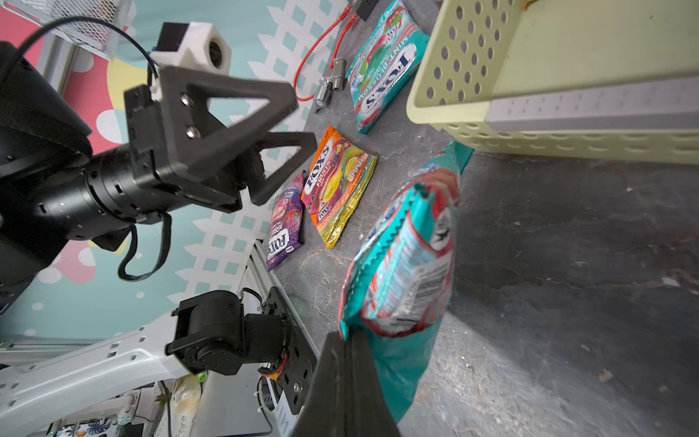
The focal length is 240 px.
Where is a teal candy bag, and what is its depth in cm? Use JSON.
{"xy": [397, 288], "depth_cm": 8.2}
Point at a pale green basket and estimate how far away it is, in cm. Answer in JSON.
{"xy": [501, 50], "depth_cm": 21.4}
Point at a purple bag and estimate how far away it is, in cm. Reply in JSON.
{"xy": [282, 240], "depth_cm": 45.2}
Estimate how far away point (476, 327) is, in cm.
18.3
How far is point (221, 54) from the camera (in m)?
0.217
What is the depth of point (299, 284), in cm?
40.5
